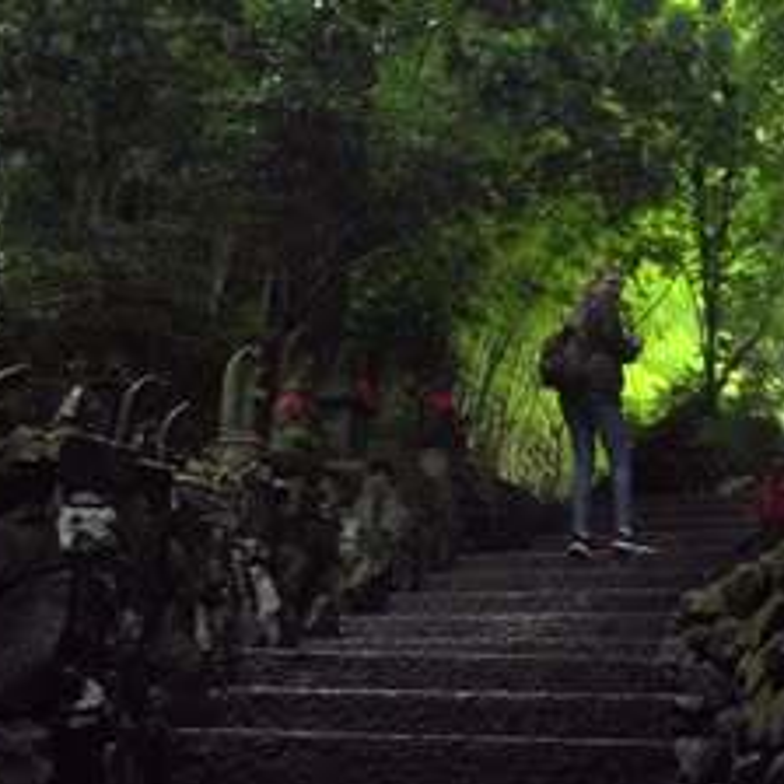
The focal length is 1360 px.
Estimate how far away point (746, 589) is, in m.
6.383
